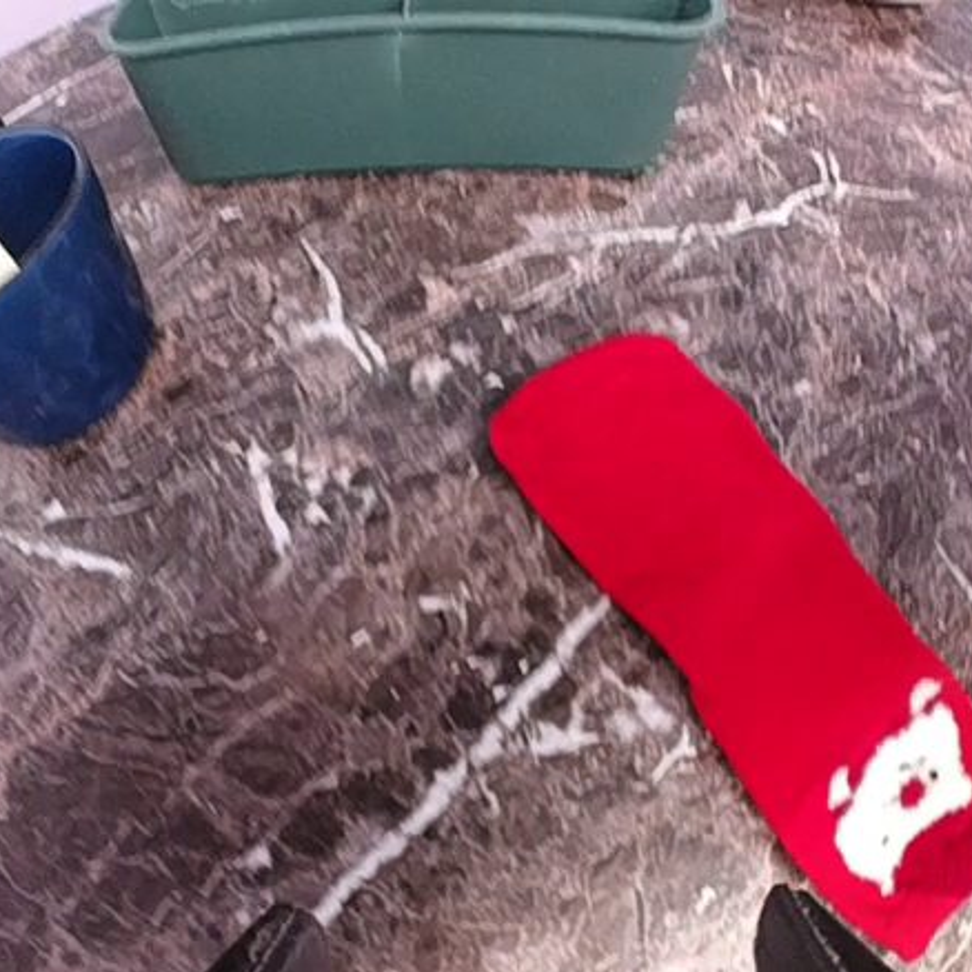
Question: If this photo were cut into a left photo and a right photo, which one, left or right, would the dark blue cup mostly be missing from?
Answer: right

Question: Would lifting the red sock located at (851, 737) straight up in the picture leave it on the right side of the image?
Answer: yes

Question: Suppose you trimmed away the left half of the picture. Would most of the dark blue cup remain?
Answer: no

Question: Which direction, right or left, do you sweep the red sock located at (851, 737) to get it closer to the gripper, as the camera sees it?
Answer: left

